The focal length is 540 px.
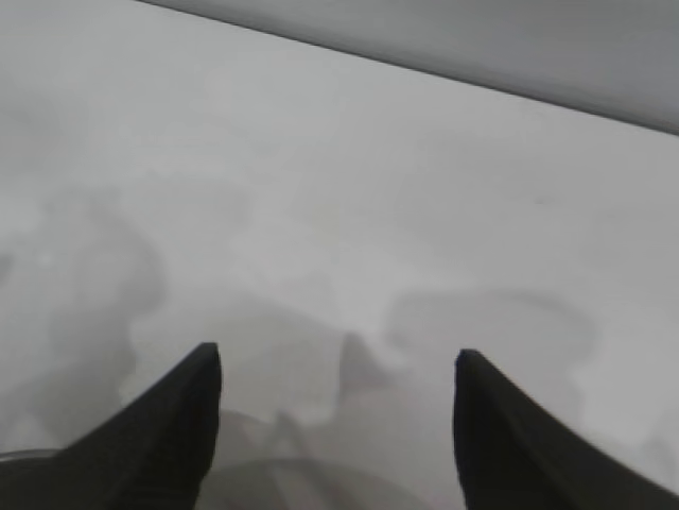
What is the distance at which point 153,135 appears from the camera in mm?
381

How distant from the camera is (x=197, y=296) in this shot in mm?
328

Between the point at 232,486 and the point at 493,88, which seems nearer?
the point at 232,486

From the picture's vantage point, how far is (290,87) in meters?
0.370

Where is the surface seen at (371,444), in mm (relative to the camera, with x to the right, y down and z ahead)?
(15, 102, 277)

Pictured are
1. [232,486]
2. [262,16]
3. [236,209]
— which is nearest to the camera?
[232,486]

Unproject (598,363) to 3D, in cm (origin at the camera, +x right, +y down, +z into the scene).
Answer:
(12.3, 5.8, 26.4)

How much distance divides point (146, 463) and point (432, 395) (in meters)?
0.216

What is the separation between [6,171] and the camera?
395 millimetres

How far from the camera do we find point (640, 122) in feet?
1.063

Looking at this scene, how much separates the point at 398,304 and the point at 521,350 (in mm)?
67

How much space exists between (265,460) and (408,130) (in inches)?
8.13

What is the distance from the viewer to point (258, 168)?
1.144 feet

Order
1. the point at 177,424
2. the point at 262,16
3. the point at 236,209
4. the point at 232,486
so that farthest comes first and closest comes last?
the point at 262,16 → the point at 236,209 → the point at 232,486 → the point at 177,424

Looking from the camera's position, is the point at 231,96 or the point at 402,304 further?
the point at 231,96

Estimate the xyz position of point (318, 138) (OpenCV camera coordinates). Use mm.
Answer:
(-15, -67, 347)

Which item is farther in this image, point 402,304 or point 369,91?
point 369,91

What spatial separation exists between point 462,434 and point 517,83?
0.287 meters

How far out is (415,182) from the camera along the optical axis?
320 millimetres

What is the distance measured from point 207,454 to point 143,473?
36 millimetres

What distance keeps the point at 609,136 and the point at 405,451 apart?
205mm

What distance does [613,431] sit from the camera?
9.96 inches

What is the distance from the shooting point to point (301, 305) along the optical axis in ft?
1.017
